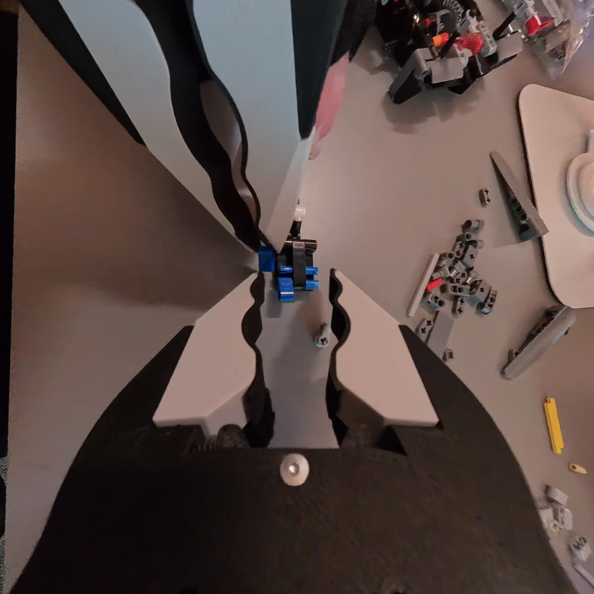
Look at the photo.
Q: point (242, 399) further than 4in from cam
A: no
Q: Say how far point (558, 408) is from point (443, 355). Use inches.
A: 5.2in
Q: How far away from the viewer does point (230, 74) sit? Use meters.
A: 0.070m
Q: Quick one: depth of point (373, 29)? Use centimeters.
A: 20.5cm
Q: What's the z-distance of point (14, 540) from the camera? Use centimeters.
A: 11.1cm
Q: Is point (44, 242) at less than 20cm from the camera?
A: yes
